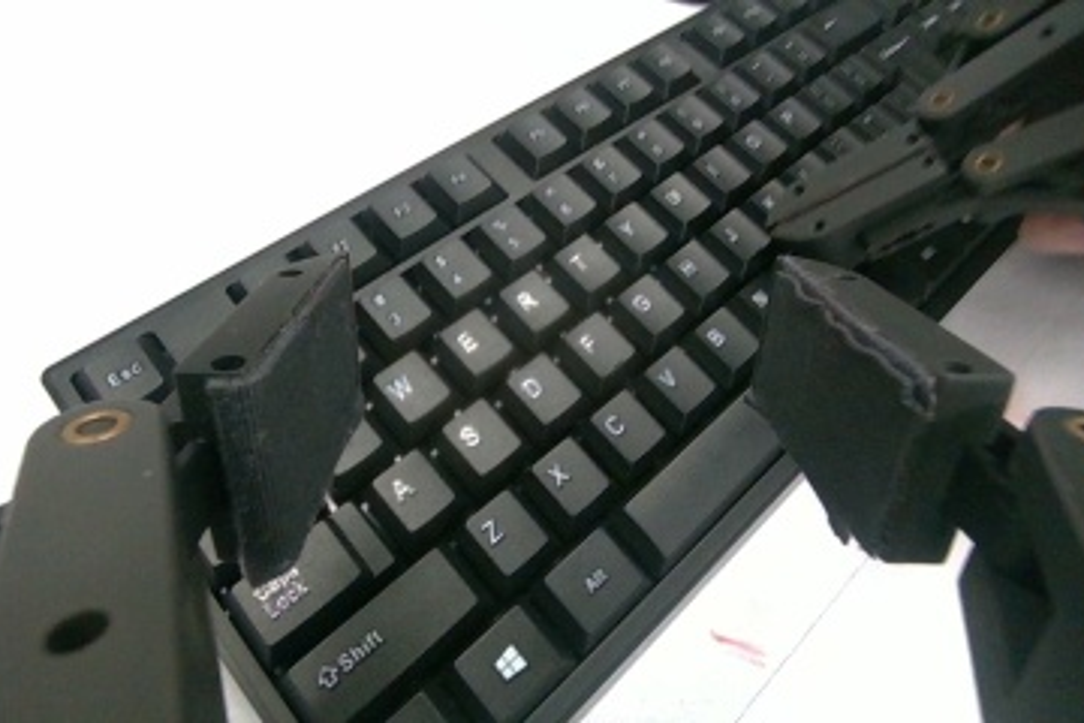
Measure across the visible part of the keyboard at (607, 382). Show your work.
True size ≈ 13.1 cm
Opposite edges: (471, 136), (710, 568)
Size in the image = √((710 − 471)² + (568 − 136)²) = 494 px
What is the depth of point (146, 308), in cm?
16.9
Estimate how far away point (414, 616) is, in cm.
12.8
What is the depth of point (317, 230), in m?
0.166
